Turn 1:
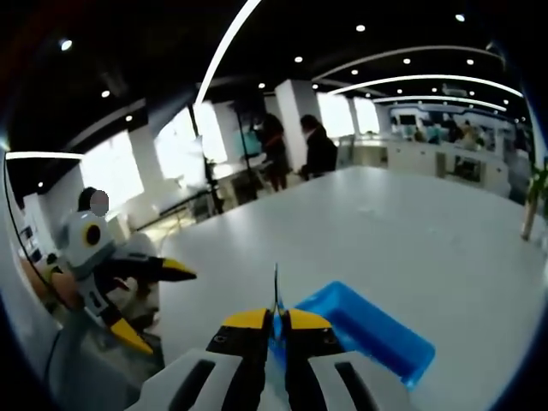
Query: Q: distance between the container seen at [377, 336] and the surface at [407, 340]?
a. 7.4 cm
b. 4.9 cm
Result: b.
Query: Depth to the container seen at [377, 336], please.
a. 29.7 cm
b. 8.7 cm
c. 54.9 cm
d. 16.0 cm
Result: d.
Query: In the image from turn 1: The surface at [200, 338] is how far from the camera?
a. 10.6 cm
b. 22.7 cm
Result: b.
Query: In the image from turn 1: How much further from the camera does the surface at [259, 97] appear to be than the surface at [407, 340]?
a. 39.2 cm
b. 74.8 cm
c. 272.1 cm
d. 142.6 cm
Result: d.
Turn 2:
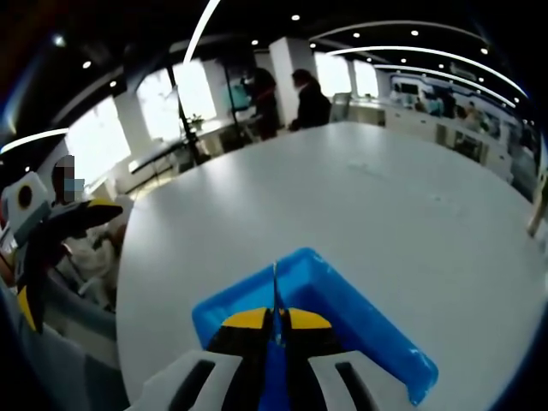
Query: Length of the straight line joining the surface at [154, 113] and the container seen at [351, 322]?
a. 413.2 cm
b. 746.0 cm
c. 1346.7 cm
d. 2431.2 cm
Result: a.
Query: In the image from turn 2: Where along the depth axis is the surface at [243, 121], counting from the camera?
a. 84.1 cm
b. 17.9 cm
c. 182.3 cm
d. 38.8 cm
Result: c.
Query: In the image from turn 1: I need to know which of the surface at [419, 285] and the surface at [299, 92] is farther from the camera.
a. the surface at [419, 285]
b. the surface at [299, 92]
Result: b.
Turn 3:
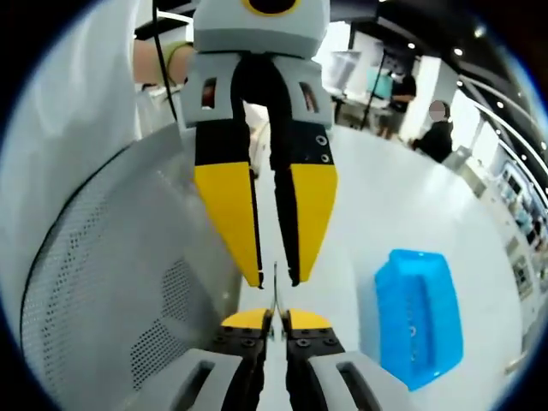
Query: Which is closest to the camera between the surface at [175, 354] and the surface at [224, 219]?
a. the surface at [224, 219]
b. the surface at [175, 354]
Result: a.
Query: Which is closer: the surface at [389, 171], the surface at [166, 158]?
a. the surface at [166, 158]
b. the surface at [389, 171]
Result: a.
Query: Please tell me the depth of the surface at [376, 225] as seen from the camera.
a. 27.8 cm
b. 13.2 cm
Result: a.
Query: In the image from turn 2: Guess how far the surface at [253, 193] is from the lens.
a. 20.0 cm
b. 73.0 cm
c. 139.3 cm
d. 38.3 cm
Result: d.
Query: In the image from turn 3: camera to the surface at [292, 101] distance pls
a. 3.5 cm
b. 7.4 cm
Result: b.
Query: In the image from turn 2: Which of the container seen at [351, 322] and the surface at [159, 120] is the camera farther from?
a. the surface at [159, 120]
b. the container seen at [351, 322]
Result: a.
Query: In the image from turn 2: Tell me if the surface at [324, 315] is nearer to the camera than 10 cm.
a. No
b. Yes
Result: a.
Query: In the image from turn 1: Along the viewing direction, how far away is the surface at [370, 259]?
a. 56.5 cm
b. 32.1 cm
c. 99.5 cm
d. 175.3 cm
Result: b.
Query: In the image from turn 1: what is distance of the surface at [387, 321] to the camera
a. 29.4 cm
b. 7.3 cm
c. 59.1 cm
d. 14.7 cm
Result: d.
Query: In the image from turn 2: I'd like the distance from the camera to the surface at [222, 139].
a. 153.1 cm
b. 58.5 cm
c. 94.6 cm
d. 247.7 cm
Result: d.
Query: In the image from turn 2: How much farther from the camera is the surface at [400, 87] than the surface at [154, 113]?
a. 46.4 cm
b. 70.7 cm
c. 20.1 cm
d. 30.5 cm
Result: a.
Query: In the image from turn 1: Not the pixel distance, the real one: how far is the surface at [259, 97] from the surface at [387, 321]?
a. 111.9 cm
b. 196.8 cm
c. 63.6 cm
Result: b.
